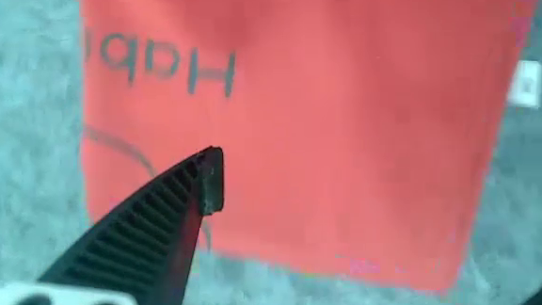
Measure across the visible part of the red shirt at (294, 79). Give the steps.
Physical size: about 16.8 cm
Edges: (84, 79), (511, 79)
Size in pixels = 511 - 84 = 427 px
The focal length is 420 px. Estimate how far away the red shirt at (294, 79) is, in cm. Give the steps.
Distance from the camera = focal length * physical size / size in pixels = 420 * 16.8 / 427 = 16.5 cm
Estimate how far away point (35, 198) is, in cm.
20.0
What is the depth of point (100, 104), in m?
0.18
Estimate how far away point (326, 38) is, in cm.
16.1
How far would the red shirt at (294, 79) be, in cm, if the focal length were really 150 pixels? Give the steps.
Distance from the camera = focal length * physical size / size in pixels = 150 * 16.8 / 427 = 5.9 cm
